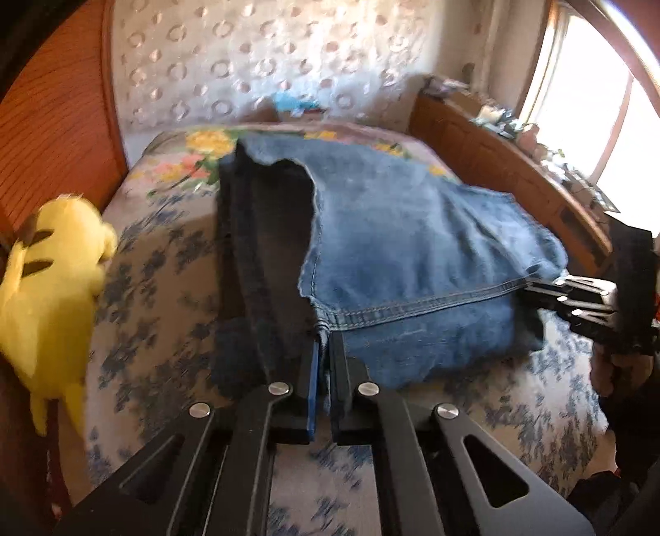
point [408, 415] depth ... 2.4 in
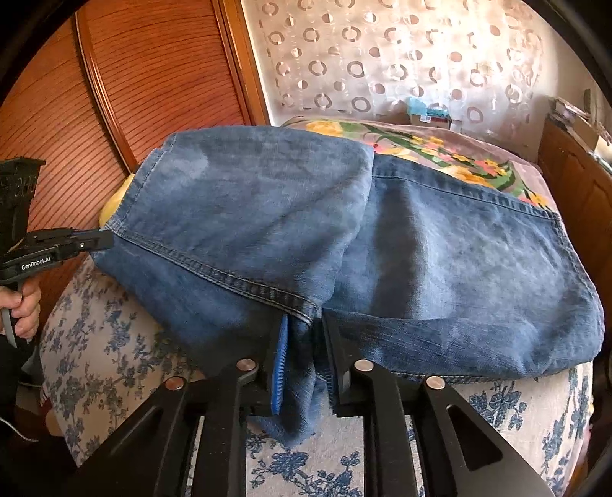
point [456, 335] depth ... 4.4 in
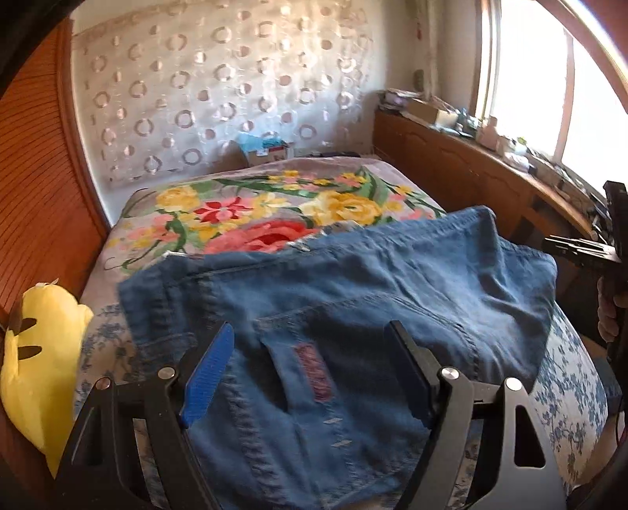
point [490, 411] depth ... 2.1 in
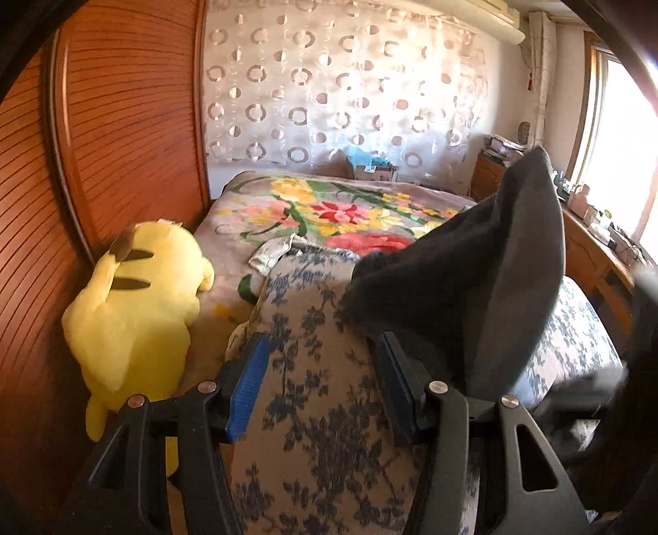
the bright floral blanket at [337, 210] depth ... 39.0 in
